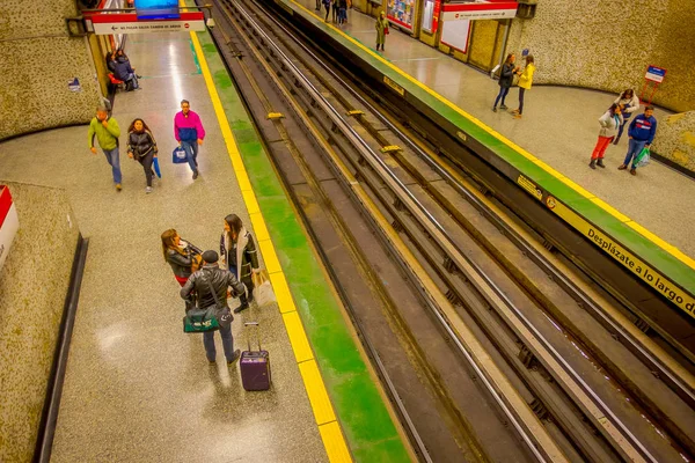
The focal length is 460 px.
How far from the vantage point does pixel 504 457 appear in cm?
446

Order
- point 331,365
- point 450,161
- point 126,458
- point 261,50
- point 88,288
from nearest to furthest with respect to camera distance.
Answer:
point 126,458 → point 331,365 → point 88,288 → point 450,161 → point 261,50

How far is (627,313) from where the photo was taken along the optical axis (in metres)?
6.12

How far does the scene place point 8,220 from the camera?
4.02m

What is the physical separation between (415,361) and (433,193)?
4.02 meters

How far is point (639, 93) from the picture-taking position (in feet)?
38.3

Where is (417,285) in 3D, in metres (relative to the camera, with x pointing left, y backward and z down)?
(-0.95, -6.30, 0.73)

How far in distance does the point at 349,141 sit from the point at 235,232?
5914 mm

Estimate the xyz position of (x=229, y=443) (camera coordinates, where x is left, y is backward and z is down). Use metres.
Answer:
(1.04, -4.10, 1.88)

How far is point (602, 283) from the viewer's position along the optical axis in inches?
258

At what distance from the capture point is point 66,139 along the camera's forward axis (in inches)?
377

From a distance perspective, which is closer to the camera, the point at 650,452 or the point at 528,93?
the point at 650,452

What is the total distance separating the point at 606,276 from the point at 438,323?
2.84m

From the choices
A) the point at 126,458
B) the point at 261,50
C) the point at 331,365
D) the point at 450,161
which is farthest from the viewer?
the point at 261,50

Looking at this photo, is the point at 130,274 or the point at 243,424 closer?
the point at 243,424

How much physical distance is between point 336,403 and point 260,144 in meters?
6.47

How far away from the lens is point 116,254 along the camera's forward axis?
6.30m

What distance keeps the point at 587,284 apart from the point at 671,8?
8.14 metres

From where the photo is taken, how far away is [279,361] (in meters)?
4.84

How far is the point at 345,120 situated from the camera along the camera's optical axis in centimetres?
1128

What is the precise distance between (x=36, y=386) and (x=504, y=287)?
18.2ft

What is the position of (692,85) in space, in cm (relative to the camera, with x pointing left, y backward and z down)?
(-784, -1055, -333)
